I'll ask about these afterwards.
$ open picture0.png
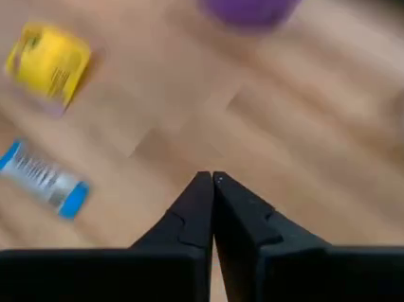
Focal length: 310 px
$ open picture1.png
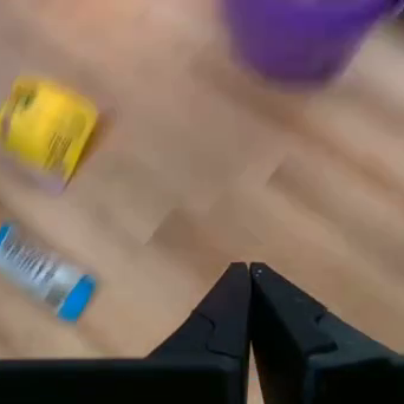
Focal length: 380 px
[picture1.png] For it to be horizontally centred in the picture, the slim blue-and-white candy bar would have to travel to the right.
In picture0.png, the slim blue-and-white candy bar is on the left.
